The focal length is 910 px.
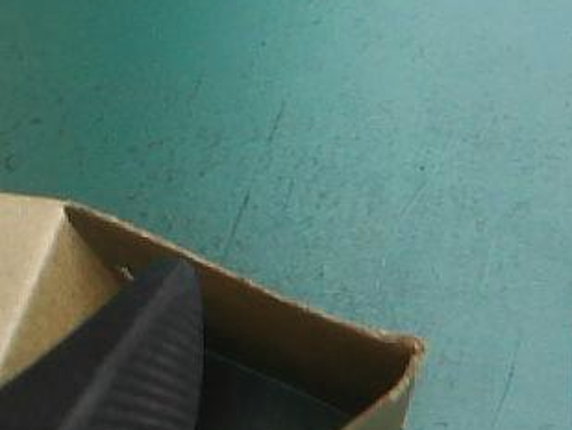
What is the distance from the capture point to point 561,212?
1.464 ft

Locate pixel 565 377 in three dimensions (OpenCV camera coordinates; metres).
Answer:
(0.126, 0.073, 0.416)

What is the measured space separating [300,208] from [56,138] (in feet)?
0.43

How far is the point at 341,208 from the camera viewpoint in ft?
1.49

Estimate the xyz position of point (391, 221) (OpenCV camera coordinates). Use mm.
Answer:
(52, 3, 451)

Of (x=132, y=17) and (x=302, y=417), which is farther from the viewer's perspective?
(x=132, y=17)

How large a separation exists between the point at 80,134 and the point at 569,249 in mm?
251

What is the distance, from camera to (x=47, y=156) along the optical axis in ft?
1.56

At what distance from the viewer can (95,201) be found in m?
0.47

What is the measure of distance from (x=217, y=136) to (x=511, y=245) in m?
0.16

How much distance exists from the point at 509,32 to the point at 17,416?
1.449 feet

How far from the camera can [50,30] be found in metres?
0.51

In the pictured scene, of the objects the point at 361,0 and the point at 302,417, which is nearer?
the point at 302,417

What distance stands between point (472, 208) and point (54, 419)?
1.252ft

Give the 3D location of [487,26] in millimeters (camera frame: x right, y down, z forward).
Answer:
(111, -103, 490)

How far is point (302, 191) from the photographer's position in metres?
0.46

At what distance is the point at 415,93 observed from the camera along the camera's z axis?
477 mm

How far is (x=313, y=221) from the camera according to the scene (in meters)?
0.45

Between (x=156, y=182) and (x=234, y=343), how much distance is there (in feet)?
0.35

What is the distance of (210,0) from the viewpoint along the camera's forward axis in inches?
19.96
